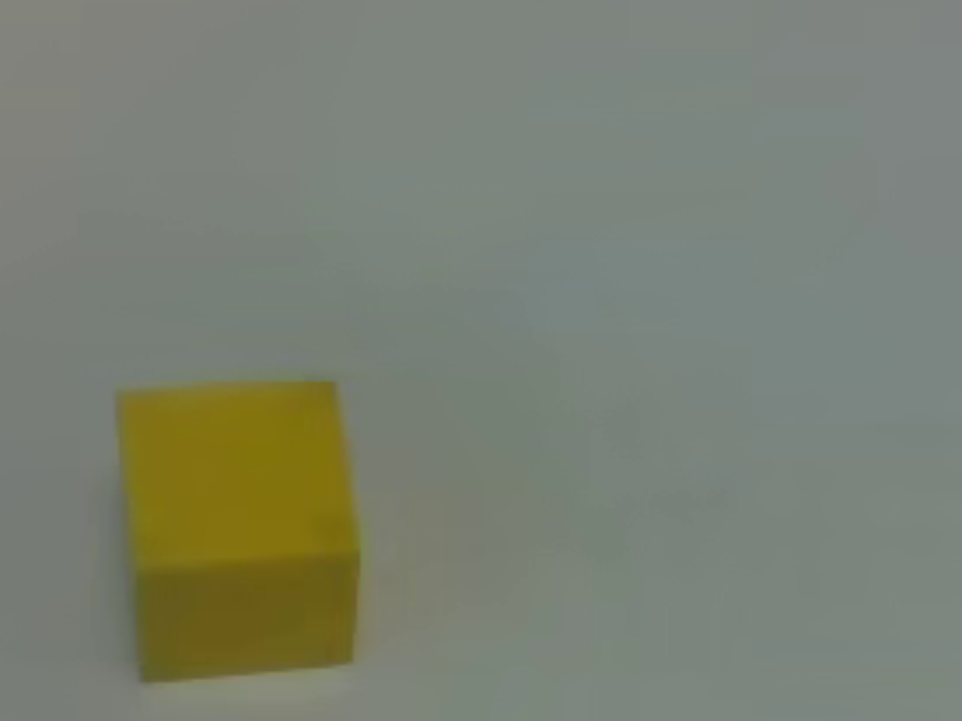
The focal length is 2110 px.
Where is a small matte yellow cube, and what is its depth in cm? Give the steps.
Location: (236, 470)
Opposite edges: (229, 386), (254, 668)
Apparent size = √((254 − 229)² + (668 − 386)²) = 283 px
True size ≈ 5.1 cm
Distance from the camera = focal length × true size / apparent size = 2110 × 5.1 / 283 = 38.0 cm
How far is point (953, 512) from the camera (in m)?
0.433
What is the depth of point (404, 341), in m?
0.443
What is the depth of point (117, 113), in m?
0.472
